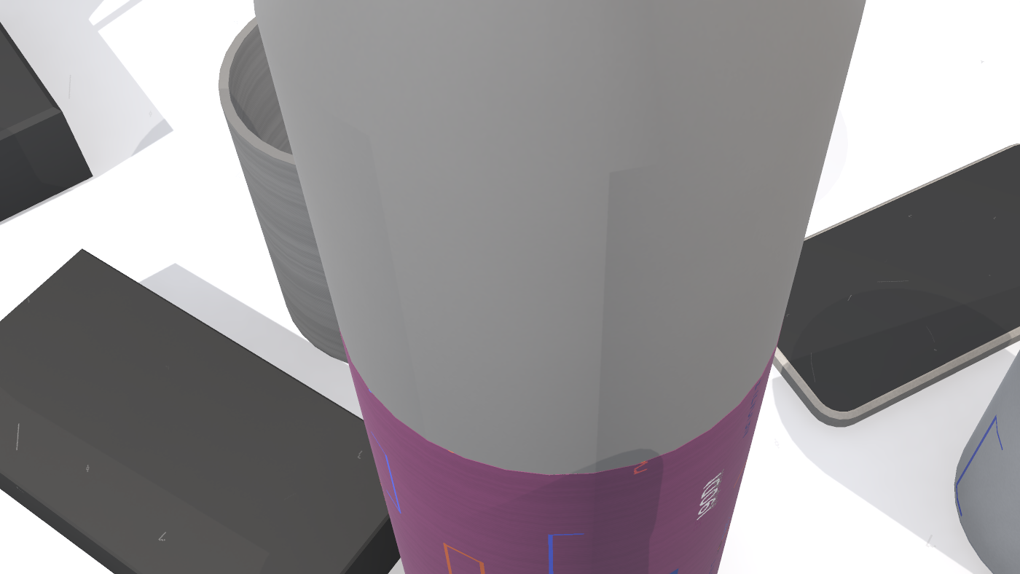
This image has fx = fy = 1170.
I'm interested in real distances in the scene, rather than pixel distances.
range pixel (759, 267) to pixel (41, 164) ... 0.345m
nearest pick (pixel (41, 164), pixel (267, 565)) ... pixel (267, 565)
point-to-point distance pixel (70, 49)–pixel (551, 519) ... 0.382m
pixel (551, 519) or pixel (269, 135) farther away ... pixel (269, 135)
